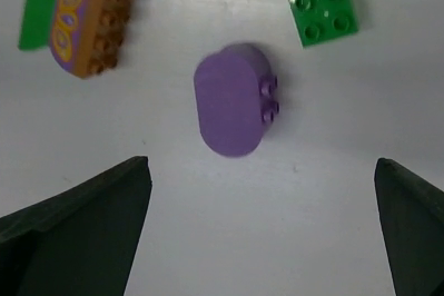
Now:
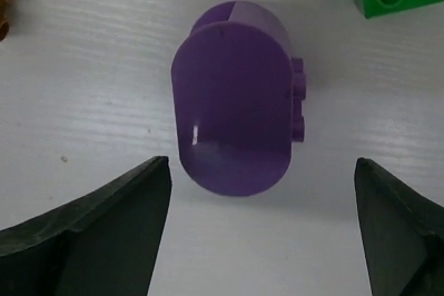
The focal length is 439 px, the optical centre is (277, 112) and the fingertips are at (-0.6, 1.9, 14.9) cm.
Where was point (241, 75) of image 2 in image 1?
[228, 84]
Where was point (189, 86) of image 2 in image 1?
[202, 92]
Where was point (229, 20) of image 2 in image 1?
[222, 54]
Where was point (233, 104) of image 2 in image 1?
[226, 101]
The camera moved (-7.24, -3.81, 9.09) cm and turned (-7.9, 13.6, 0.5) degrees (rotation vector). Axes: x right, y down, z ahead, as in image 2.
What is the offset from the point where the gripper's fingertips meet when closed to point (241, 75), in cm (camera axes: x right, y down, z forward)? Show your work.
In image 1: (228, 84)
Lens distortion: small
Without the rotation = (228, 84) rotated by (7.9, -13.6, -0.5) degrees = (115, 19)
Parallax in x = 115 - 241 = -126 px
Pixels from centre = 115 - 277 = -162 px
Depth = (focal length * move right - pixels from centre * move ahead) / parallax = (439 * (-7.24) - (-162) * 9.09) / (-126) = (-3178.36 - (-1472.58)) / (-126) = -1705.78 / (-126) = 13.5 cm
Right of the camera = (x - centre x) * depth / focal length = (241 - 277) * 13.5 / 439 = -1.1 cm
Down from the camera = (y - centre y) * depth / focal length = (75 - 112) * 13.5 / 439 = -1.1 cm
Offset = (right, down, depth) - fingertips = (-1.1, -1.1, 13.5) - (-0.6, 1.9, 14.9) = (-0.5, -3.0, -1.4) cm
Between the fingers? no
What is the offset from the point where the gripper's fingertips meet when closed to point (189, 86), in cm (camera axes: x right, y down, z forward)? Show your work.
In image 1: (202, 92)
Lens distortion: small
Without the rotation = (202, 92) rotated by (7.9, -13.6, -0.5) degrees = (85, 28)
Parallax in x = 85 - 189 = -104 px
Pixels from centre = 85 - 277 = -192 px
Depth = (focal length * move right - pixels from centre * move ahead) / parallax = (439 * (-7.24) - (-192) * 9.09) / (-104) = (-3178.36 - (-1745.28)) / (-104) = -1433.08 / (-104) = 13.8 cm
Right of the camera = (x - centre x) * depth / focal length = (189 - 277) * 13.8 / 439 = -2.8 cm
Down from the camera = (y - centre y) * depth / focal length = (86 - 112) * 13.8 / 439 = -0.8 cm
Offset = (right, down, depth) - fingertips = (-2.8, -0.8, 13.8) - (-0.6, 1.9, 14.9) = (-2.2, -2.7, -1.1) cm
Between the fingers? no
